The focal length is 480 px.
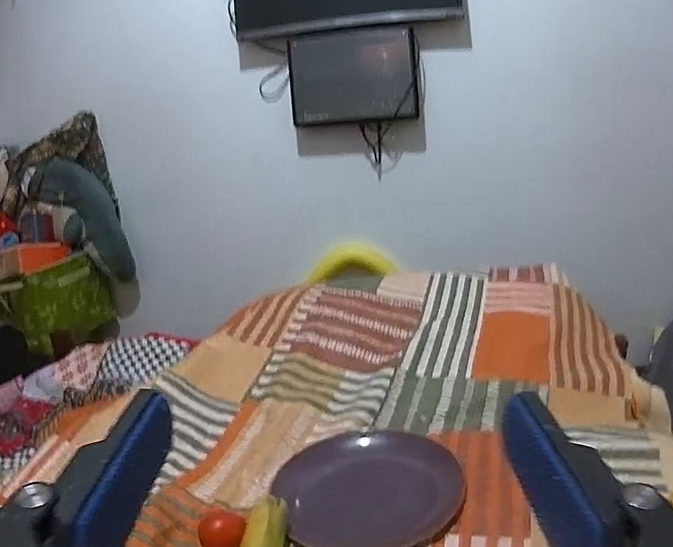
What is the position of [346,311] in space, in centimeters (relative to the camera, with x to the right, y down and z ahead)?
(1.6, 6.3, 79.2)

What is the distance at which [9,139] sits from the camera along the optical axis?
1760 mm

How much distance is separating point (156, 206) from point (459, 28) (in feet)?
4.052

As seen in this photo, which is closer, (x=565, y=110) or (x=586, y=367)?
(x=586, y=367)

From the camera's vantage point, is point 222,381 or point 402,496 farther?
point 222,381

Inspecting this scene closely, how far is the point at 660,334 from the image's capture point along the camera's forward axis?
4.428 ft

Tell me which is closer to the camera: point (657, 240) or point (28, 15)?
point (657, 240)

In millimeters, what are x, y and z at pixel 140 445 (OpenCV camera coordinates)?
(-45, 39, 99)

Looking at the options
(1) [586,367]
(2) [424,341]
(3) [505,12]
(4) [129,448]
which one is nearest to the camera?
(4) [129,448]

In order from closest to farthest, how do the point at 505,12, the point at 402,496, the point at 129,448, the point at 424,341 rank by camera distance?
1. the point at 129,448
2. the point at 402,496
3. the point at 424,341
4. the point at 505,12

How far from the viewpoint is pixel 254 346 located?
73.1 centimetres

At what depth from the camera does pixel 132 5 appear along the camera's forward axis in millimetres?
1498

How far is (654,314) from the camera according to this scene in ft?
4.707

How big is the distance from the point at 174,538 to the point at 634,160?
1.586 metres

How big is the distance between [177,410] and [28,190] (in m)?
1.437

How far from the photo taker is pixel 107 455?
88mm

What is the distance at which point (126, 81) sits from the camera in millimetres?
1587

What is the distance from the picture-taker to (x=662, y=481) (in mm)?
385

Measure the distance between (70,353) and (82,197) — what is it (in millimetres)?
677

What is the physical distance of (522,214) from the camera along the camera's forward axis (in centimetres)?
144.9

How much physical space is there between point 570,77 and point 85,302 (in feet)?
6.067

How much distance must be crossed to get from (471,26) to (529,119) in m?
0.344

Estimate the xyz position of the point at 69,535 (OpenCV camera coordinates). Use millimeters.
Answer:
(-49, 48, 68)
